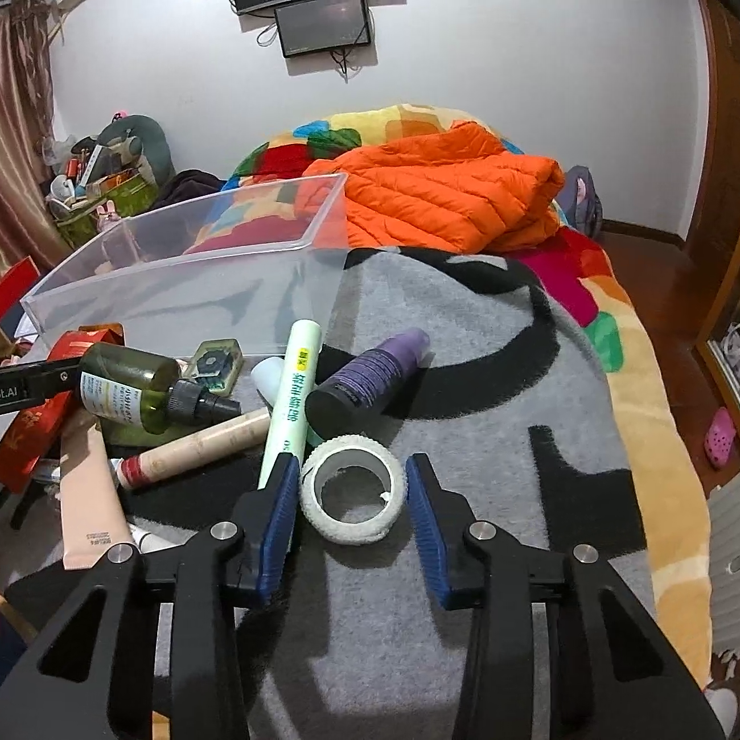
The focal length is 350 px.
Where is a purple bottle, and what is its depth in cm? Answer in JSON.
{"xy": [368, 382], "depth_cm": 14.3}
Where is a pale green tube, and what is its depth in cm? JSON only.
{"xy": [294, 399], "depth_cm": 14.7}
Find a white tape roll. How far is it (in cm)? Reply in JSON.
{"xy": [353, 494], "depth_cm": 14.0}
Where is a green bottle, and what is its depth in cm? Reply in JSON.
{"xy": [146, 390], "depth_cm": 14.8}
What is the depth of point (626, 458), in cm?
13.0
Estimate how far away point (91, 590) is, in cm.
4.8
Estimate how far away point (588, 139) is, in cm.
115.0
